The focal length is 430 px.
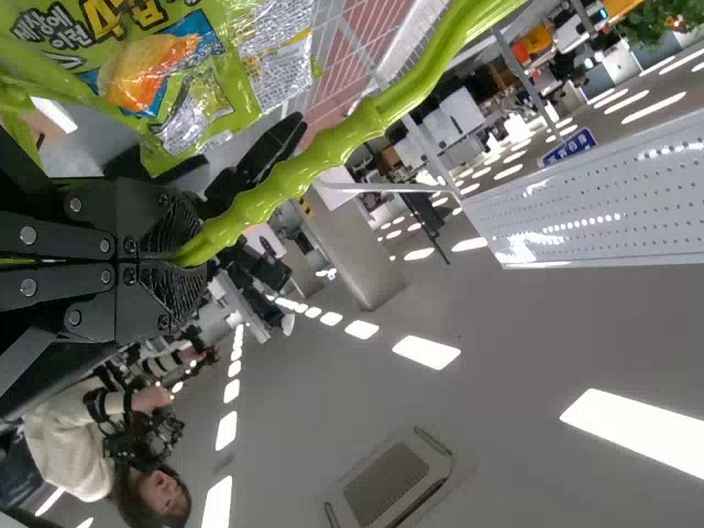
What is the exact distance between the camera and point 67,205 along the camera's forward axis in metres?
0.127

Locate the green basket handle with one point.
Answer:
(318,160)
